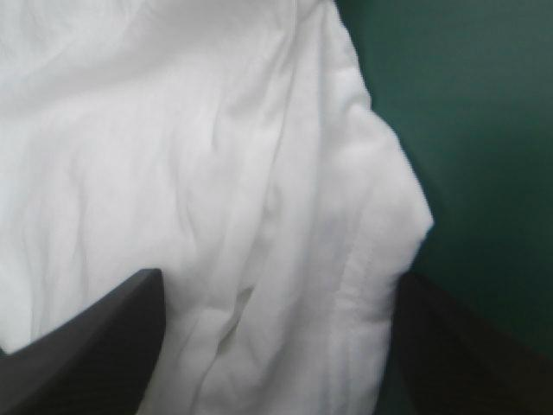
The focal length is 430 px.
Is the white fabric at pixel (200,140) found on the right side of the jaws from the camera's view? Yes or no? no
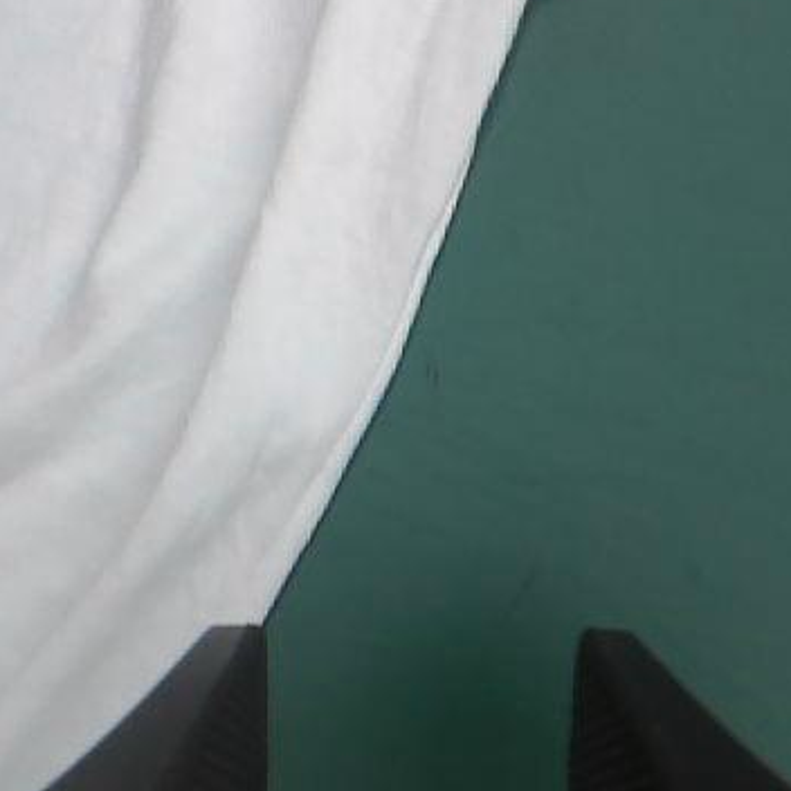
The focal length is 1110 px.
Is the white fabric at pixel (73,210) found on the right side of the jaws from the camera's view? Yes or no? no
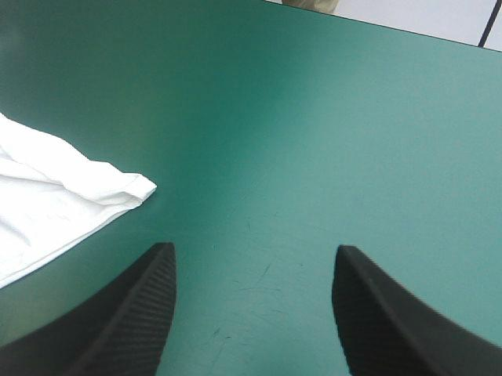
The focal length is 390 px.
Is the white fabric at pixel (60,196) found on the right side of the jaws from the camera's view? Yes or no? no
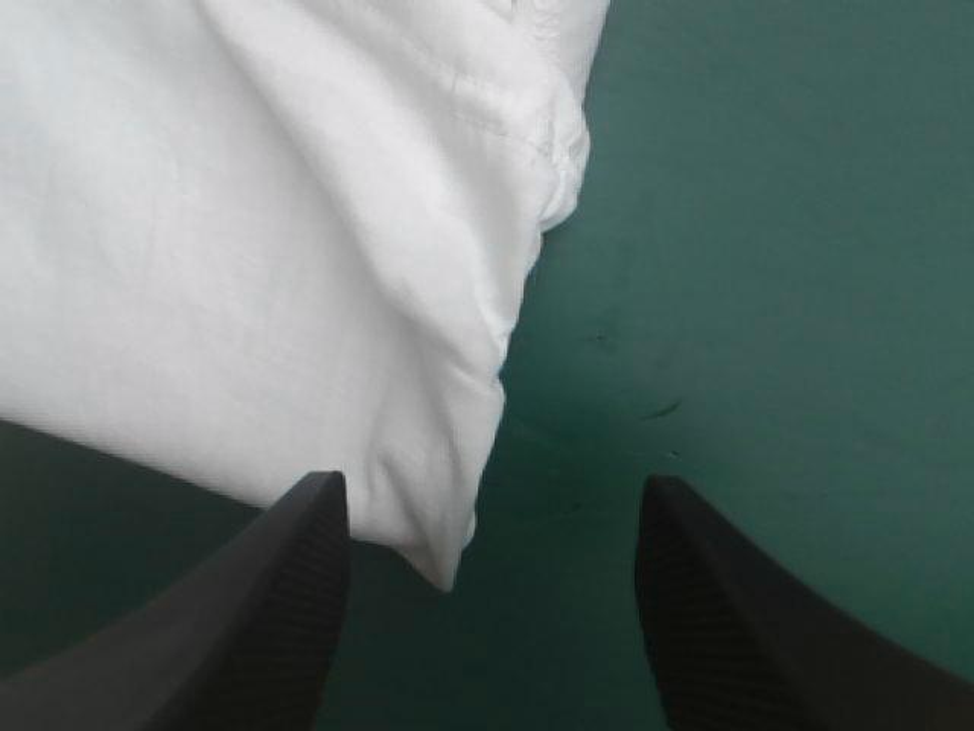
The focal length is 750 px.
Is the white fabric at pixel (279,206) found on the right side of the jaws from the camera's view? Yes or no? no
